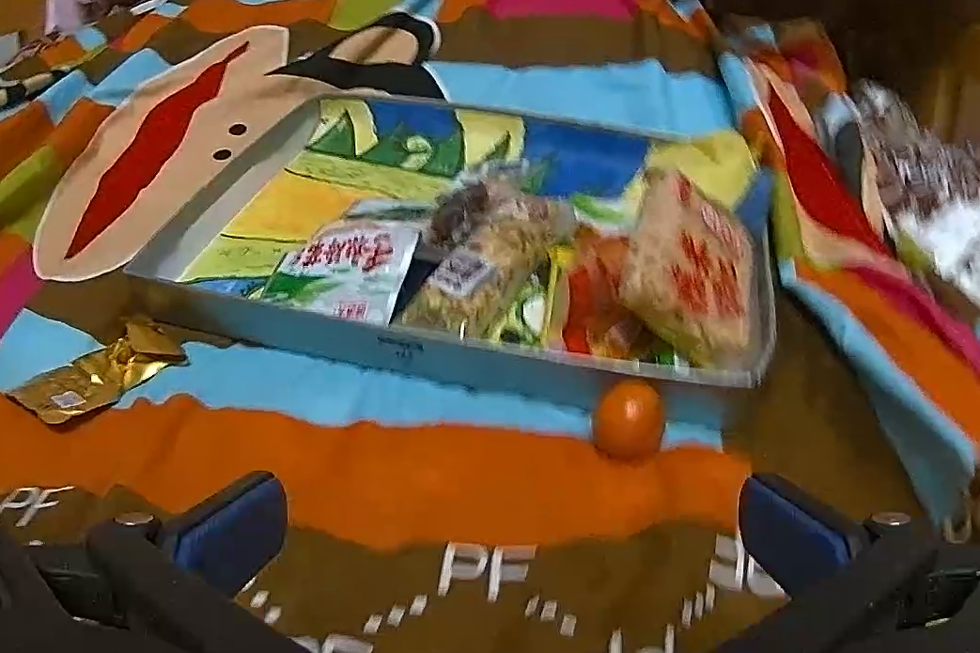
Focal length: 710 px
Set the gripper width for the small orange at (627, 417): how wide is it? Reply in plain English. In reality, the small orange at (627, 417) is 3.1 centimeters wide.
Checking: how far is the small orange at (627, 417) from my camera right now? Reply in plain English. Along the camera's viewing axis, the small orange at (627, 417) is 29.2 centimeters out.
